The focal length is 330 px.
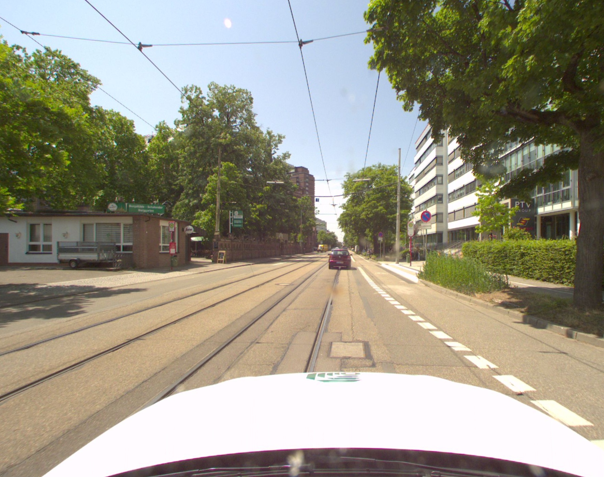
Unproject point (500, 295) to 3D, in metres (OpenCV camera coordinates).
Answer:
(5.99, 1.67, 9.41)

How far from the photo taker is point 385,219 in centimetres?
3921

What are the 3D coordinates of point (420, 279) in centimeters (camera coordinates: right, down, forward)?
(570, 195, 1537)

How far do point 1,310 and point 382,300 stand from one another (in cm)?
957

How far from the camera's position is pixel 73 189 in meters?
35.1

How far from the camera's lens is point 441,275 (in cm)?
1316

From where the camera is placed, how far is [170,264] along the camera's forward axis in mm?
21277

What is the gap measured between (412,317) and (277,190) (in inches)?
2078

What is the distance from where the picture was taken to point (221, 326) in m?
6.50

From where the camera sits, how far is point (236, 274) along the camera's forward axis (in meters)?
19.4

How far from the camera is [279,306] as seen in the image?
854 centimetres

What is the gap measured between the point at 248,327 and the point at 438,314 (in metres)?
4.31

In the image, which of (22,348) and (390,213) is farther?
(390,213)

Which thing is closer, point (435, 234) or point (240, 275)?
point (240, 275)

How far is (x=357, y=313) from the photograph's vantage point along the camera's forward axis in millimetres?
7492

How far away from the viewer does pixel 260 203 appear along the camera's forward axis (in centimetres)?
5458

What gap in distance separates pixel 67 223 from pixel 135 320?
1855 centimetres

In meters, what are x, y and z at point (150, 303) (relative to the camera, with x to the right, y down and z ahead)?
(-4.09, 1.77, 9.38)

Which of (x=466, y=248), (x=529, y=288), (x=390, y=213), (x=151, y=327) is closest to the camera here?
(x=151, y=327)

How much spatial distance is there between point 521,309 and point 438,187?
4922 centimetres

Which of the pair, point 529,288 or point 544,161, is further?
point 529,288

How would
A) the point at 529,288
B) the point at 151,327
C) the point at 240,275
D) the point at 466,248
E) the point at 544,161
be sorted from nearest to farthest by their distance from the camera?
the point at 151,327
the point at 544,161
the point at 529,288
the point at 240,275
the point at 466,248

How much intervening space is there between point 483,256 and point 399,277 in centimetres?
601
